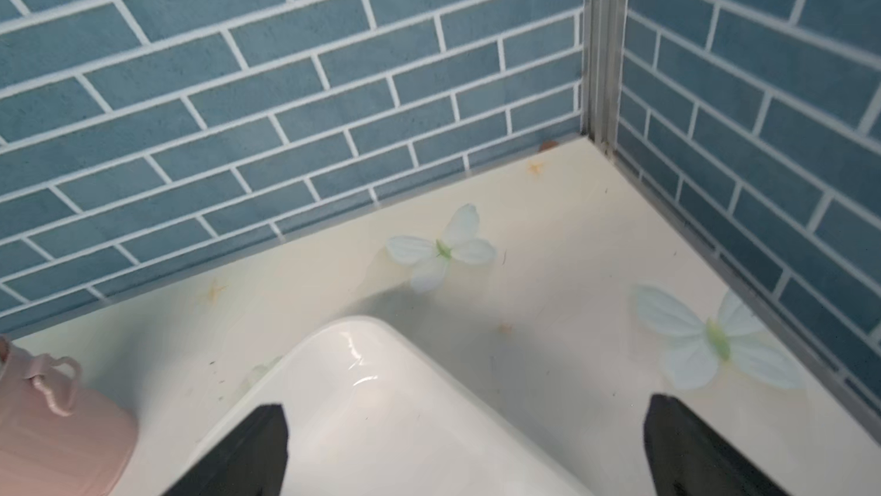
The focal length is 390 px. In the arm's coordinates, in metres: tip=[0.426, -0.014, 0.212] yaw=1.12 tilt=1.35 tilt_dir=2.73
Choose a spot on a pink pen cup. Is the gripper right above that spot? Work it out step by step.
Pink pen cup: pixel (28, 464)
Going straight down, the gripper lands: below the image
Offset right in the image ≈ -0.312 m
Offset up in the image ≈ 0.050 m
Image right, in the arm's axes = (cos(yaw), sin(yaw)) = (cos(1.12), sin(1.12)) = (0.436, 0.900)
Image up, in the arm's axes = (-sin(yaw), cos(yaw)) = (-0.900, 0.436)
Move = offset right · image right + offset up · image up = -0.312 · (0.436, 0.900) + 0.050 · (-0.900, 0.436) = (-0.181, -0.259) m
Target = tip + move = (0.426, -0.014) + (-0.181, -0.259) = (0.245, -0.273) m
Length of the move = √((-0.181)² + (-0.259)²) = 0.316 m
Lined up (within 0.02 m)? 0.316 ≥ 0.02, so no
